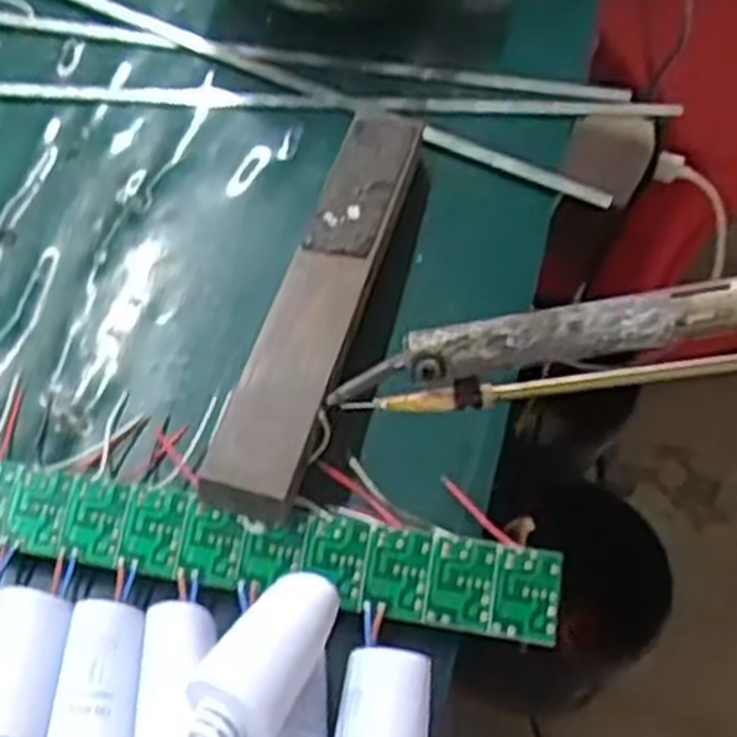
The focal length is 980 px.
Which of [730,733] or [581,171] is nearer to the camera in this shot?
[581,171]

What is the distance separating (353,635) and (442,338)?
0.097 metres

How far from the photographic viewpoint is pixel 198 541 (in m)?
0.298

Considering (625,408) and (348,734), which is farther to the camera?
(625,408)

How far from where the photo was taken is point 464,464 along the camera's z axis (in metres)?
0.331

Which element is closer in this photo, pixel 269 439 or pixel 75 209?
pixel 269 439

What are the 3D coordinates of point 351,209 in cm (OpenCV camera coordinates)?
(-0.7, -5.7, 36.9)

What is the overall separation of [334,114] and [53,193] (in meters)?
0.125

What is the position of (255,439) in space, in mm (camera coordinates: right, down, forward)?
(-35, 22, 301)

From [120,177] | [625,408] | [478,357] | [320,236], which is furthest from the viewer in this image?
[625,408]

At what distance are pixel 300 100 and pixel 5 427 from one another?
197 millimetres

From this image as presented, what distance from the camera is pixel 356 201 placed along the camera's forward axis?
0.374 m

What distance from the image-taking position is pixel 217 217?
0.396m

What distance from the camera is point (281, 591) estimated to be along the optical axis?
0.263m

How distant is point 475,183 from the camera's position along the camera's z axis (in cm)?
41.5

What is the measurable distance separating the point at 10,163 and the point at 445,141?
182mm

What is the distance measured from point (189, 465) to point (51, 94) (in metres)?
0.210

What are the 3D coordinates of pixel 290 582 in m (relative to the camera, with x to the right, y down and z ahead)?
(-0.021, 0.058, 0.264)

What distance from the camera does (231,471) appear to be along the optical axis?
0.290m

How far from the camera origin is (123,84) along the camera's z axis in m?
0.439

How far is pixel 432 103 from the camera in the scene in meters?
0.438

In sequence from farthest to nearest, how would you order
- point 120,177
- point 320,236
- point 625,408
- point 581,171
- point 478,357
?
point 625,408
point 581,171
point 120,177
point 320,236
point 478,357

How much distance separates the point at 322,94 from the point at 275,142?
0.035 m
